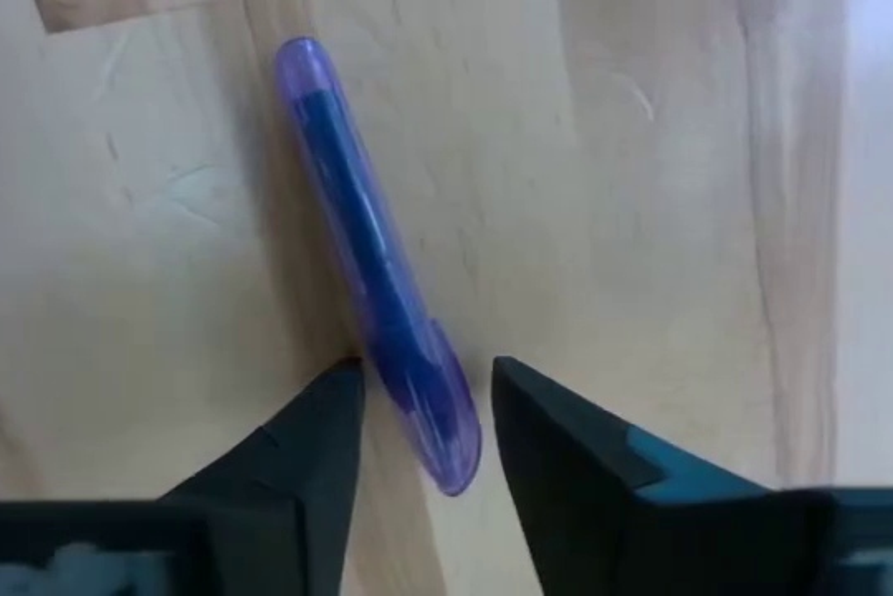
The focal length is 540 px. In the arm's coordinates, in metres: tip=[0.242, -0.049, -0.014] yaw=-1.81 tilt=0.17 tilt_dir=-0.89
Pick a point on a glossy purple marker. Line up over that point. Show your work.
Glossy purple marker: at (374, 272)
Spot straight below the gripper: (435, 385)
Error right in the image ~ -0.013 m
Error up in the image ~ 0.024 m
Image right, in the arm's axes = (cos(yaw), sin(yaw)) = (cos(-1.81), sin(-1.81)) = (-0.237, -0.972)
Image up, in the arm's axes = (-sin(yaw), cos(yaw)) = (0.972, -0.237)
Move = error right * image right + error up * image up = -0.013 * (-0.237, -0.972) + 0.024 * (0.972, -0.237) = (0.026, 0.007) m
Target = tip + move = (0.242, -0.049) + (0.026, 0.007) = (0.268, -0.042) m
Length of the move = sqrt(0.026**2 + 0.007**2) = 0.027 m
Lined up already (within 0.02 m)? 0.027 >= 0.02, so no
